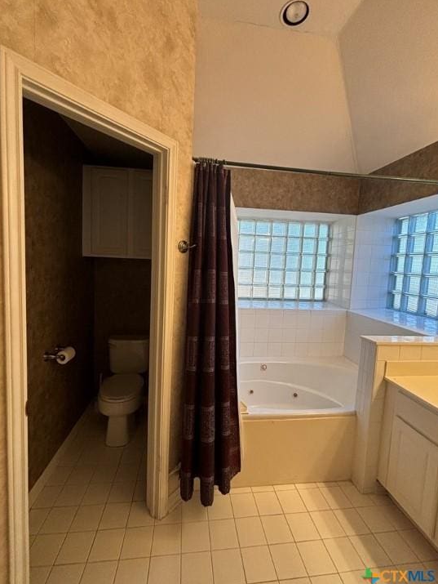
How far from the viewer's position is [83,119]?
0.95 m

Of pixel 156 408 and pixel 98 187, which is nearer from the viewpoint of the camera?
pixel 156 408

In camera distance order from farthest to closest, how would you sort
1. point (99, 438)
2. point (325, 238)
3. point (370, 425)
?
point (325, 238)
point (99, 438)
point (370, 425)

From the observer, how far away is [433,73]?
1676 mm

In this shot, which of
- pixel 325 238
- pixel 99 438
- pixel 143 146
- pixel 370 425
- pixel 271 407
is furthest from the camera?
pixel 325 238

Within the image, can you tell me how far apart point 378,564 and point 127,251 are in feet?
8.14

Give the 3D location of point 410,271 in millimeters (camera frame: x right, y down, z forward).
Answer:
(1896, -209, 2653)

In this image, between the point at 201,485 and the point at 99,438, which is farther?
the point at 99,438

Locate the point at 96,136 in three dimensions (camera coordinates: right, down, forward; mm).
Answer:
(-924, -1175, 1952)

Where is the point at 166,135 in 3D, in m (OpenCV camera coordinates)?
(-0.24, -0.73, 1.21)

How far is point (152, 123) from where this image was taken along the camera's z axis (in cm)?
116

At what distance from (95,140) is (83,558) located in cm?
256

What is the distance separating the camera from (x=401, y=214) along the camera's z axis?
2.60 metres

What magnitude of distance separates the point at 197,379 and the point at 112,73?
1406mm

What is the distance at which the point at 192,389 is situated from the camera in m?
1.41

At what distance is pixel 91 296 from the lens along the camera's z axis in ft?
8.33

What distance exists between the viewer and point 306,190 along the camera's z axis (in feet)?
8.78

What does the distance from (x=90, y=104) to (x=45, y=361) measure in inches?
57.6

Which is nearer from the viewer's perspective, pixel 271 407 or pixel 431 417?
pixel 431 417

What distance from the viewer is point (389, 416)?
1.64 metres

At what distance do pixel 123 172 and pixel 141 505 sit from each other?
7.79 feet

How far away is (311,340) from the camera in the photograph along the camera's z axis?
2.83 m

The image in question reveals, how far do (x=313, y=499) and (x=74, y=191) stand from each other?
271cm
